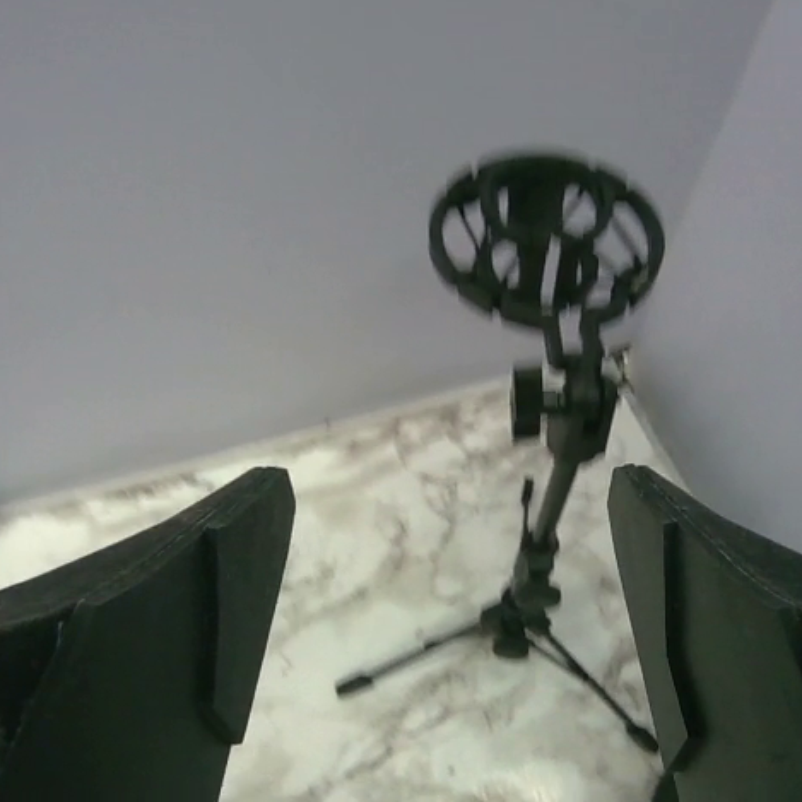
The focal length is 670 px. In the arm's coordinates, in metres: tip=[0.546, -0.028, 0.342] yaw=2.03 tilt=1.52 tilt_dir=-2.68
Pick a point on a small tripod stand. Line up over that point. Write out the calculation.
Small tripod stand: at (578, 412)
Going straight down, the gripper lands at: (438, 748)
Error right in the image ≈ 0.043 m
Error up in the image ≈ 0.057 m
Image right, in the arm's axes = (cos(yaw), sin(yaw)) = (cos(2.03), sin(2.03)) = (-0.443, 0.896)
Image up, in the arm's axes = (-sin(yaw), cos(yaw)) = (-0.896, -0.443)
Move = error right × image right + error up × image up = 0.043 × (-0.443, 0.896) + 0.057 × (-0.896, -0.443) = (-0.070, 0.013) m
Target = tip + move = (0.546, -0.028) + (-0.070, 0.013) = (0.476, -0.015) m
Length of the move = √((-0.070)² + 0.013²) = 0.071 m
Lined up to begin with (within 0.02 m)? 0.071 ≥ 0.02, so no
